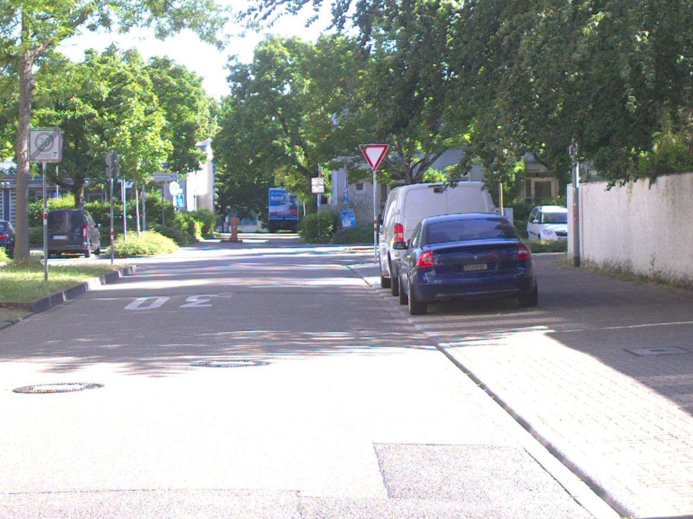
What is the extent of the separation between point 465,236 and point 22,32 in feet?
58.5

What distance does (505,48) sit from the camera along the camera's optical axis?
23988 millimetres

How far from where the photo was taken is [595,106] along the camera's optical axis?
2750 cm

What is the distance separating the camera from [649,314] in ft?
78.1

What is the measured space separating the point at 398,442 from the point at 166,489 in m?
2.46

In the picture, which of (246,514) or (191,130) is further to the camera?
(191,130)

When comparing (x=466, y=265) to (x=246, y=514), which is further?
(x=466, y=265)

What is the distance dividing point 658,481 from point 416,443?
2.20 meters

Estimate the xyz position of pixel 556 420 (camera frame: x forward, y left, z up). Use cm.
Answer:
(1335, -152, -117)

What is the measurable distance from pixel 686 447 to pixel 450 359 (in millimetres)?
7272

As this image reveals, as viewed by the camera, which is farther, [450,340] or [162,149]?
[162,149]

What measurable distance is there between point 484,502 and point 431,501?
0.92 feet

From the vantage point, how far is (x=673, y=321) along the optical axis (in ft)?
74.0

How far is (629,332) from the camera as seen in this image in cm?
2122

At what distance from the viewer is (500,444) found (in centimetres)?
1226

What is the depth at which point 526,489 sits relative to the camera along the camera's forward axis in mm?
10240

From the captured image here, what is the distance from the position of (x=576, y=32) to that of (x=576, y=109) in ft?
9.64

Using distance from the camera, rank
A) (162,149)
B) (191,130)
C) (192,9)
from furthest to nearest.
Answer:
(191,130), (162,149), (192,9)

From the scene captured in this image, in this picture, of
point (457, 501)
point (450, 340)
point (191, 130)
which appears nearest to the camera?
point (457, 501)

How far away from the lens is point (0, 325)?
82.5 feet

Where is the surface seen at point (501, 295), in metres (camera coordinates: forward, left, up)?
(25.46, -2.15, -0.50)

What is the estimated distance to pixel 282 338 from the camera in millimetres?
21619

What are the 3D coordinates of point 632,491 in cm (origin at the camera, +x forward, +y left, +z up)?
(1007, -156, -126)
